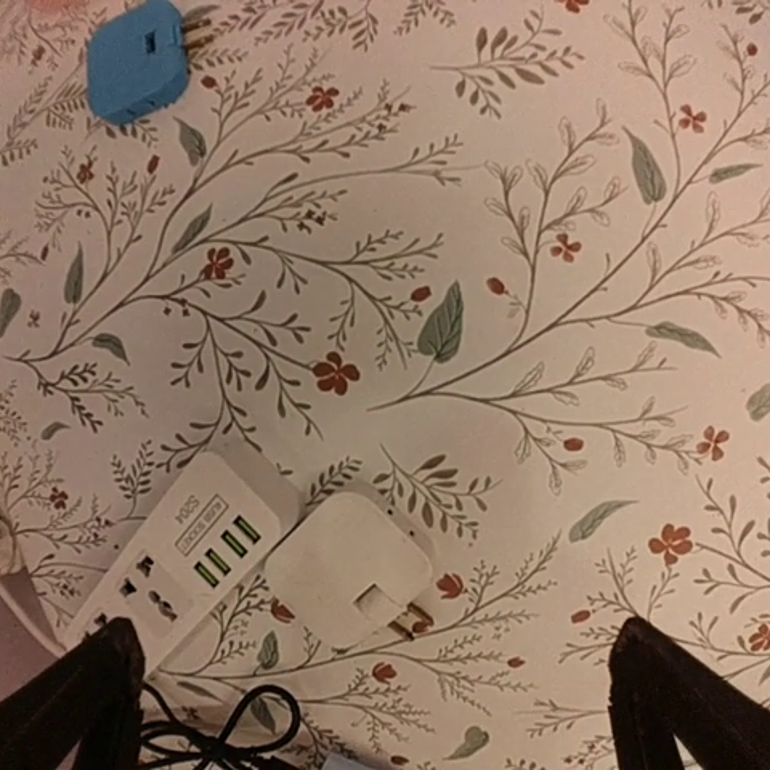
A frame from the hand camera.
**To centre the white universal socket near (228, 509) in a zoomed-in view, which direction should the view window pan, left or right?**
left

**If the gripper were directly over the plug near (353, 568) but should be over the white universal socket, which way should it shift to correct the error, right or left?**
left

